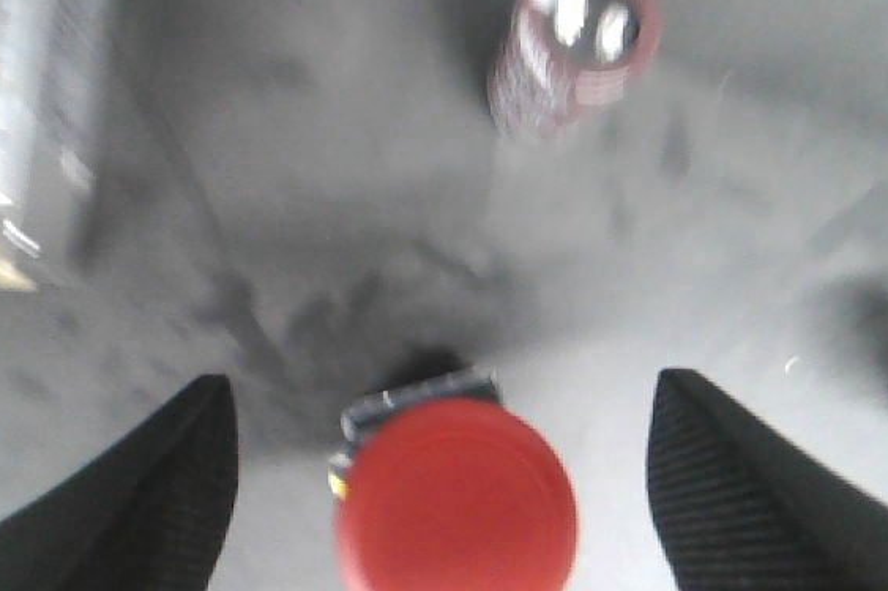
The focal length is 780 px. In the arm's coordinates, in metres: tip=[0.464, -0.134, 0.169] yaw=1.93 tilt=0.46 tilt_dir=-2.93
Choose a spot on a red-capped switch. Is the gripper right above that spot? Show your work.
Red-capped switch: at (453, 533)
Where the gripper would land: (443, 413)
Offset right in the picture ≈ 0.001 m
Offset up in the picture ≈ -0.020 m
Picture right, in the arm's axes = (cos(yaw), sin(yaw)) = (cos(1.93), sin(1.93)) = (-0.352, 0.936)
Picture up, in the arm's axes = (-sin(yaw), cos(yaw)) = (-0.936, -0.352)
Move = offset right × picture right + offset up × picture up = 0.001 × (-0.352, 0.936) + (-0.020) × (-0.936, -0.352) = (0.018, 0.008) m
New position = tip + move = (0.464, -0.134) + (0.018, 0.008) = (0.482, -0.126) m
Length of the move = √(0.018² + 0.008²) = 0.01970 m
Lined up (within 0.02 m)? 0.01970 < 0.02, so yes
